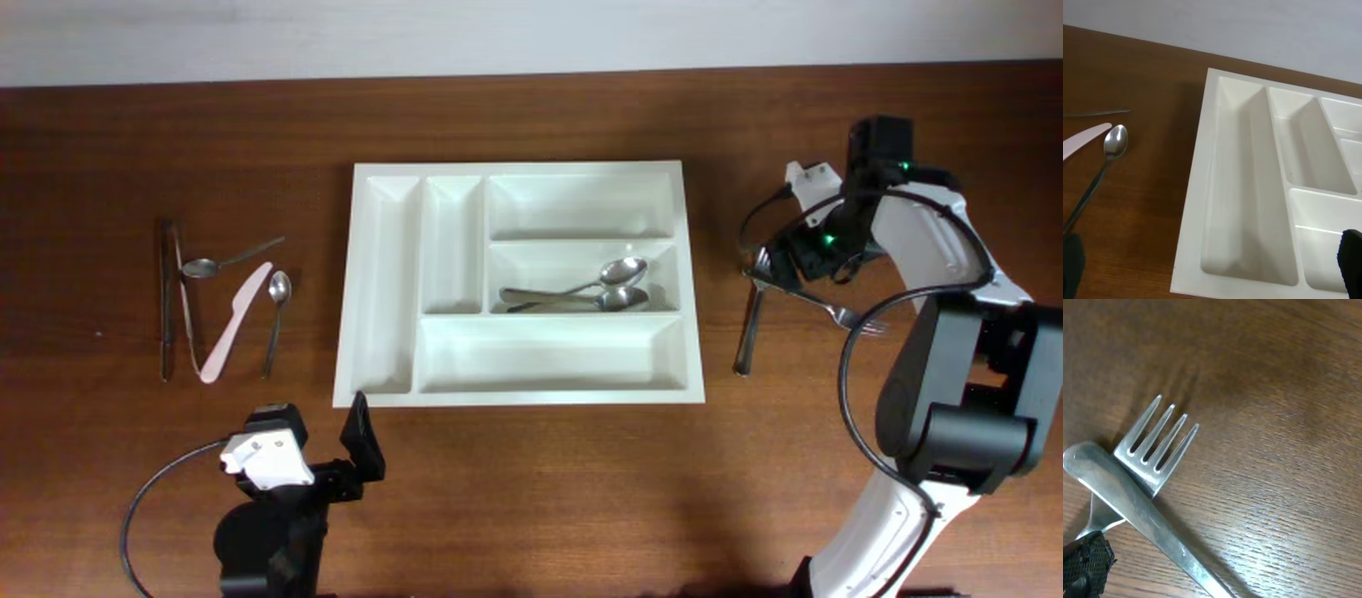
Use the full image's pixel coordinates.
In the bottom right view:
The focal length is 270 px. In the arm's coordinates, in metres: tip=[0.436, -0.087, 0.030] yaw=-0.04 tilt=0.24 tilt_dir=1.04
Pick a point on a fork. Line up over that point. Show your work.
Fork: at (1146, 470)
Spot straight below the gripper: (1227, 502)
Offset right in the image ≈ -0.038 m
Offset up in the image ≈ 0.018 m
Image right, in the arm's axes = (cos(yaw), sin(yaw)) = (cos(-0.04), sin(-0.04)) = (0.999, -0.040)
Image up, in the arm's axes = (-sin(yaw), cos(yaw)) = (0.040, 0.999)
Move = offset right × image right + offset up × image up = -0.038 × (0.999, -0.040) + 0.018 × (0.040, 0.999) = (-0.037, 0.020) m
Goal = tip + move = (0.436, -0.087) + (-0.037, 0.020) = (0.399, -0.067) m
Length of the move = √((-0.037)² + 0.020²) = 0.042 m
Lined up already (within 0.02 m)? 0.042 ≥ 0.02, so no
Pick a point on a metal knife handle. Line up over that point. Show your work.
Metal knife handle: at (1143, 516)
Spot straight below the gripper: (1227, 502)
Offset right in the image ≈ -0.040 m
Offset up in the image ≈ -0.004 m
Image right, in the arm's axes = (cos(yaw), sin(yaw)) = (cos(-0.04), sin(-0.04)) = (0.999, -0.040)
Image up, in the arm's axes = (-sin(yaw), cos(yaw)) = (0.040, 0.999)
Move = offset right × image right + offset up × image up = -0.040 × (0.999, -0.040) + (-0.004) × (0.040, 0.999) = (-0.040, -0.002) m
Goal = tip + move = (0.436, -0.087) + (-0.040, -0.002) = (0.396, -0.089) m
Length of the move = √((-0.040)² + (-0.002)²) = 0.040 m
Lined up already (within 0.02 m)? 0.040 ≥ 0.02, so no
